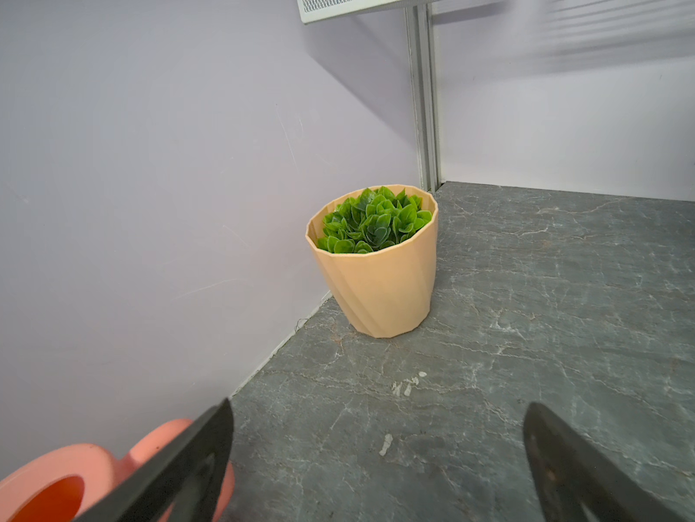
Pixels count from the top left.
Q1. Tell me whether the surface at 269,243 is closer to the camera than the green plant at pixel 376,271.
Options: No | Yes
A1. No

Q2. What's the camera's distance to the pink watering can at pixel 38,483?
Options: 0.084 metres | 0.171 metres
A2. 0.171 metres

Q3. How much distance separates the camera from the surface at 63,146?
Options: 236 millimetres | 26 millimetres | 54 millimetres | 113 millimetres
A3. 236 millimetres

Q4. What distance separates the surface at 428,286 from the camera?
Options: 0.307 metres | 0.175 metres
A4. 0.307 metres

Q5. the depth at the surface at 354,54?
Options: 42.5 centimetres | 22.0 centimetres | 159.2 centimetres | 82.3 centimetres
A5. 42.5 centimetres

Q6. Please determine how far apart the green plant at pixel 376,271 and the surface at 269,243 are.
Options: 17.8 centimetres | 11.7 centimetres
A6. 17.8 centimetres

